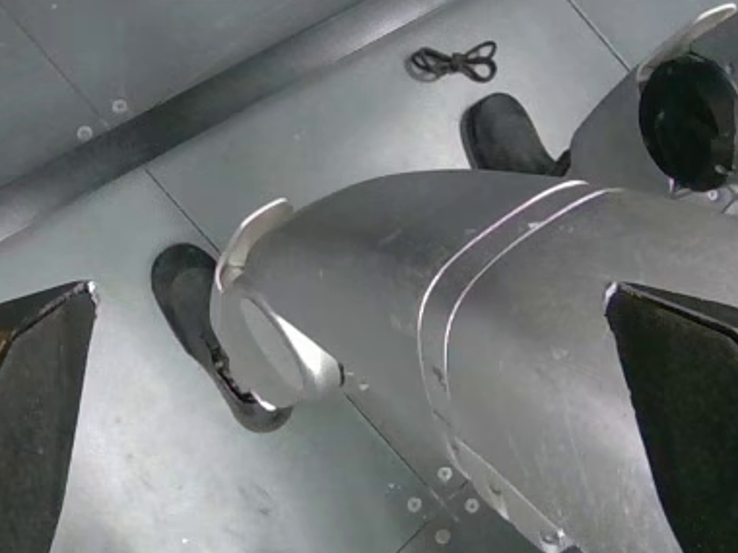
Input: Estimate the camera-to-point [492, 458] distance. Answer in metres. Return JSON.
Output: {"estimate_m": 0.21}
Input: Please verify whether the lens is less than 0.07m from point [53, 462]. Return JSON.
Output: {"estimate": false}
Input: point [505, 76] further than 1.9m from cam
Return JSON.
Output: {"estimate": false}
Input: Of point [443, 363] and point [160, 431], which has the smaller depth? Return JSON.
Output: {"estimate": "point [443, 363]"}
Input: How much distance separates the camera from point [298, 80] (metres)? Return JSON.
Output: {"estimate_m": 0.70}
